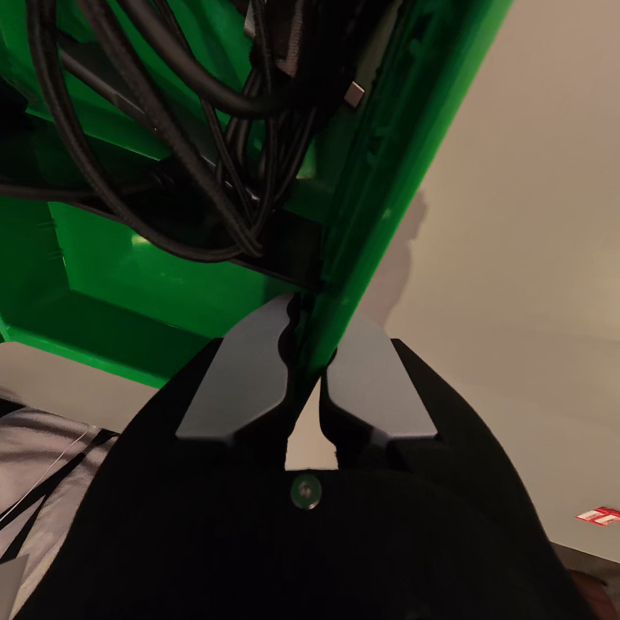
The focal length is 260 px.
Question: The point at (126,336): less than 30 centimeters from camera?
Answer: yes

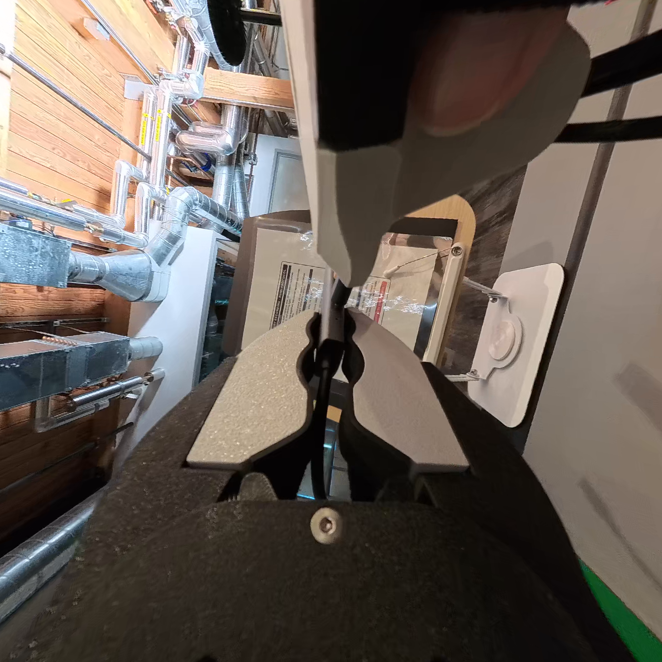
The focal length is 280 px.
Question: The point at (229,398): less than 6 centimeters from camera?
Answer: no

